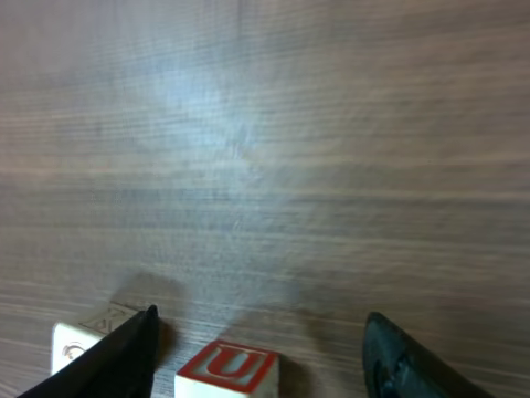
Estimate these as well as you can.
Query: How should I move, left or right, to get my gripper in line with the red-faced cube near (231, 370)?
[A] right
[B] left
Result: B
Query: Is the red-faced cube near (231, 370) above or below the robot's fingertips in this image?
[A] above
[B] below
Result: B
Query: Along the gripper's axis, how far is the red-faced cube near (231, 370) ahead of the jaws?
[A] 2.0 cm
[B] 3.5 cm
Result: A
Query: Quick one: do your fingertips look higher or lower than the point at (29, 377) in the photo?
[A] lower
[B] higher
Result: B
